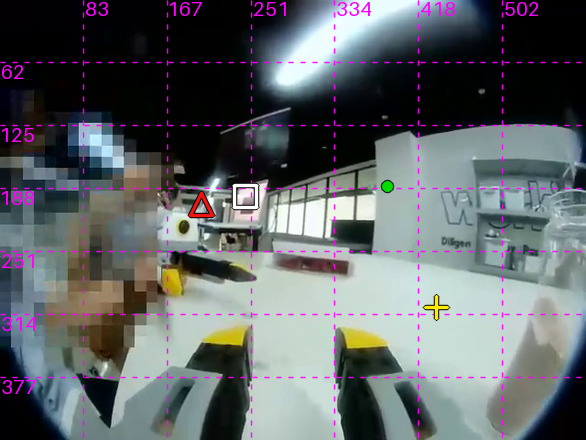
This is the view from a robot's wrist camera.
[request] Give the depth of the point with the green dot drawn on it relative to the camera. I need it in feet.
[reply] The estimated depth of the point with the green dot drawn on it from the camera is 8.5 feet.
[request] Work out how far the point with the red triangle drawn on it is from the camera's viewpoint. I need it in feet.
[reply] The camera is separated from the point with the red triangle drawn on it by 15.9 feet.
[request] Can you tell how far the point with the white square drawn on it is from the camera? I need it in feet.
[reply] Looking through the camera, the point with the white square drawn on it is about 3.6 feet away.
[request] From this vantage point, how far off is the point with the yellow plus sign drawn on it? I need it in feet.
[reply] The estimated depth of the point with the yellow plus sign drawn on it from the camera is 0.9 feet.
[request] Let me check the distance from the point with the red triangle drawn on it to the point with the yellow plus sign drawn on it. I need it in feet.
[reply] The point with the red triangle drawn on it and the point with the yellow plus sign drawn on it are 18.0 feet apart.
